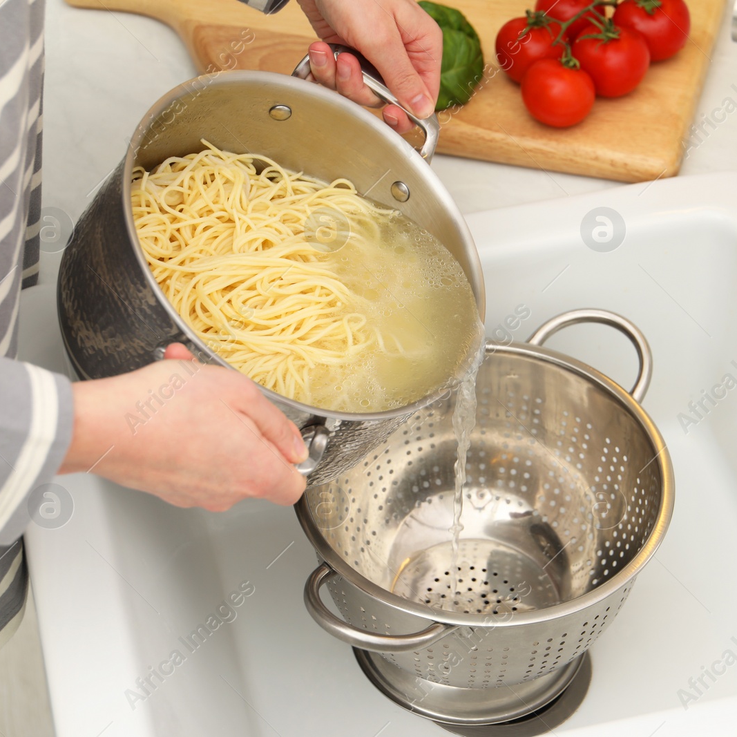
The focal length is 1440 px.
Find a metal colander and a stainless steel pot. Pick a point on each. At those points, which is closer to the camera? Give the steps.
Metal colander: at (513, 521), depth ≈ 97.6 cm
Stainless steel pot: at (293, 139), depth ≈ 86.2 cm
Compare the depths: 86.2 < 97.6
Closer: stainless steel pot
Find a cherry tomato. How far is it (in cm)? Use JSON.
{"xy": [613, 59], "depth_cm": 104.2}
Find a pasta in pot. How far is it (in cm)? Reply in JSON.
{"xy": [303, 281], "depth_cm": 84.0}
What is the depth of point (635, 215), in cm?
98.8
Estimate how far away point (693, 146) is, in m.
1.07
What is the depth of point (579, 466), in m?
0.97
